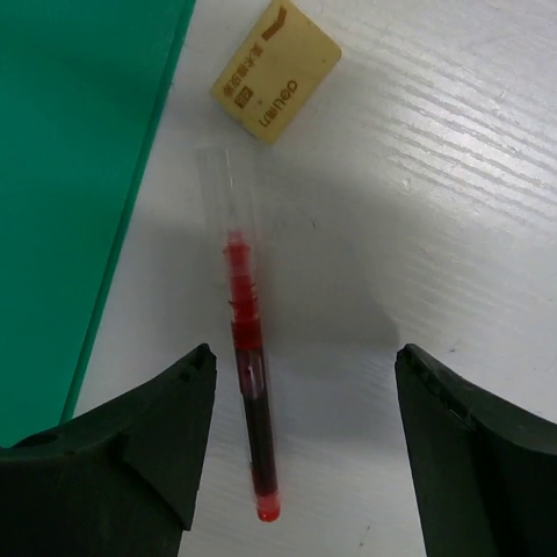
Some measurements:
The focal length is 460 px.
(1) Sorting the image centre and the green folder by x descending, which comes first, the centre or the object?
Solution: the centre
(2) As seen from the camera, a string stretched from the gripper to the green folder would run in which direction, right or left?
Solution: left
